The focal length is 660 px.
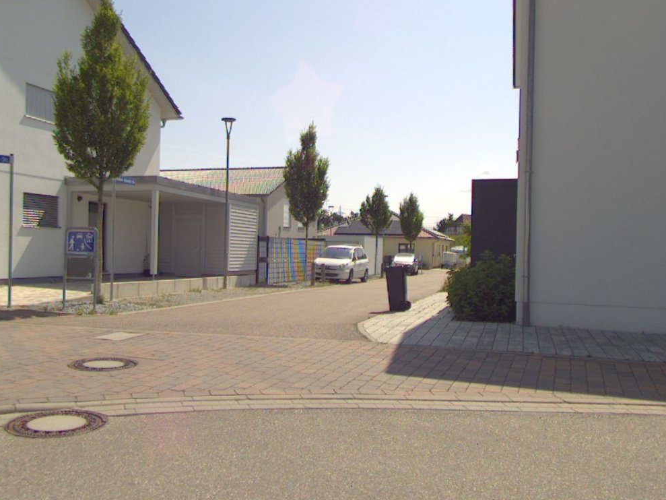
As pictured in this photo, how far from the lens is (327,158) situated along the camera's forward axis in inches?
1119

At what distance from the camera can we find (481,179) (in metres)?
15.4

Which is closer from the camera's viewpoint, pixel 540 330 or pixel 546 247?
pixel 540 330

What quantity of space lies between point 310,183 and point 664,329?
58.6 feet

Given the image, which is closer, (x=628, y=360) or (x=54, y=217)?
(x=628, y=360)

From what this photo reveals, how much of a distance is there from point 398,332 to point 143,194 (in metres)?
14.2

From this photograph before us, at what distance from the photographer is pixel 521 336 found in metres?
9.74

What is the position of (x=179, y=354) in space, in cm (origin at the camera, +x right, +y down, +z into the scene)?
(-181, 117, 761)

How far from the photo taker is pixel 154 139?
24.0 metres

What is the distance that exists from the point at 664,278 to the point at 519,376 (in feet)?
17.3

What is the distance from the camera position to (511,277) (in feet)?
38.8

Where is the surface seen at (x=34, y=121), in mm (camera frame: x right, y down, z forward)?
(-8398, -3468, 17856)

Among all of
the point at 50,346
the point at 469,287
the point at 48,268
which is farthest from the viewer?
the point at 48,268

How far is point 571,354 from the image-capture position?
8.46 meters

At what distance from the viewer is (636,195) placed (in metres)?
11.3

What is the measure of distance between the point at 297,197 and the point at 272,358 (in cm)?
2038

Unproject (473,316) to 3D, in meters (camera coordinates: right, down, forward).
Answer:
(2.45, 1.13, 12.06)

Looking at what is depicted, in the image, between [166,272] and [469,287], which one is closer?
[469,287]

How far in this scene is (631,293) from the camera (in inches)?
448

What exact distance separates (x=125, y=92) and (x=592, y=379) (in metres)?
10.3

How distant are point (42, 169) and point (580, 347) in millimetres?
15120

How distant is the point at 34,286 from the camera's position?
15550 mm

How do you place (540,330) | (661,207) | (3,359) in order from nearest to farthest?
(3,359)
(540,330)
(661,207)
